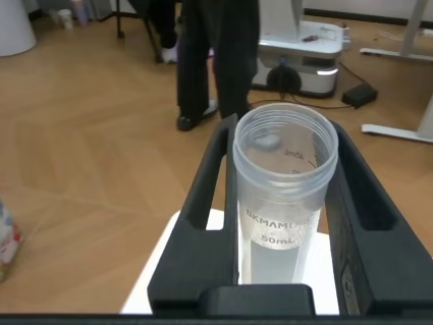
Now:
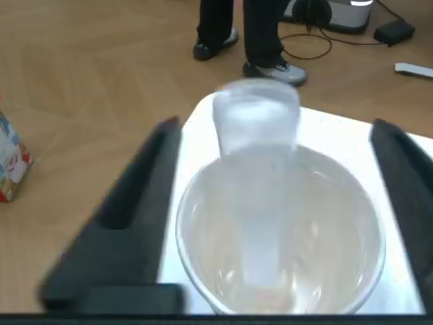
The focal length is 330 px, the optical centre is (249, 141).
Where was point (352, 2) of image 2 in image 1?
[318, 72]
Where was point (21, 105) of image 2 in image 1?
[14, 183]
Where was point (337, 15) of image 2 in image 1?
[307, 83]
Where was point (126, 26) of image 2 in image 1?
[114, 102]
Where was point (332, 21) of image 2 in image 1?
[303, 89]
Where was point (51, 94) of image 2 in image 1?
[43, 171]
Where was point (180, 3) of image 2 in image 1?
[164, 76]
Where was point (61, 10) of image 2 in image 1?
[53, 89]
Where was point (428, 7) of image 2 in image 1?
[388, 70]
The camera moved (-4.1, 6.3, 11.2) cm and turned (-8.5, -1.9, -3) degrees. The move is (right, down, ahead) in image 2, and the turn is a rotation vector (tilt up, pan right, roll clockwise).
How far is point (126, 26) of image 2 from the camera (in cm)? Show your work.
Same point in image 1: (114, 102)
Lens distortion: small
Without the rotation = (114, 102) rotated by (8.5, 1.9, 3) degrees = (126, 45)
Shift in y = 45 - 26 = 19 px
Pixels from centre = 45 - 141 = -96 px
Depth = (focal length * move down - pixels from centre * move ahead) / shift = (330 * 6.3 - (-96) * 11.2) / 19 = (2079 - (-1075.2)) / 19 = 3154.2 / 19 = 166.0 cm
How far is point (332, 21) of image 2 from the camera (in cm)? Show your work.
Same point in image 1: (303, 89)
Lens distortion: small
Without the rotation = (303, 89) rotated by (8.5, 1.9, 3) degrees = (320, 40)
Shift in y = 40 - 21 = 19 px
Pixels from centre = 40 - 141 = -101 px
Depth = (focal length * move down - pixels from centre * move ahead) / shift = (330 * 6.3 - (-101) * 11.2) / 19 = (2079 - (-1131.2)) / 19 = 3210.2 / 19 = 169.0 cm
